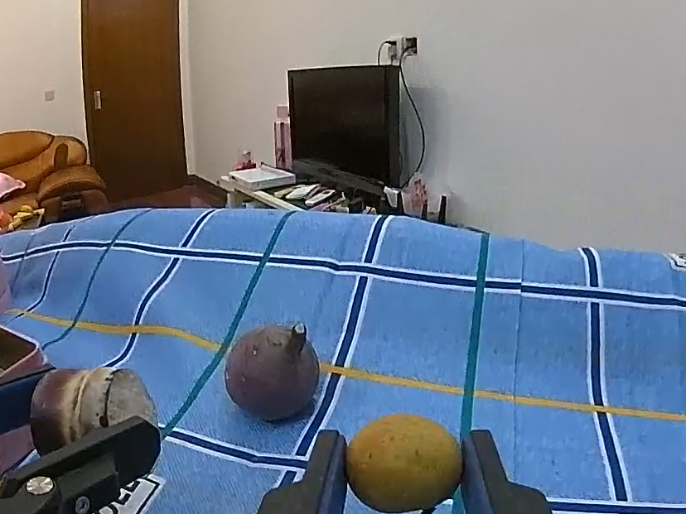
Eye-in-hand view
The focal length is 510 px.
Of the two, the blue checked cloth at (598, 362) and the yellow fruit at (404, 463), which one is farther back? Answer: The blue checked cloth.
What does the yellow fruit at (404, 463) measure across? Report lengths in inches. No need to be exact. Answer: About 1 in, judging by the image.
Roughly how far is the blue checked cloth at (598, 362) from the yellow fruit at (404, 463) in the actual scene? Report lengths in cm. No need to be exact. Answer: Just about 22 cm.
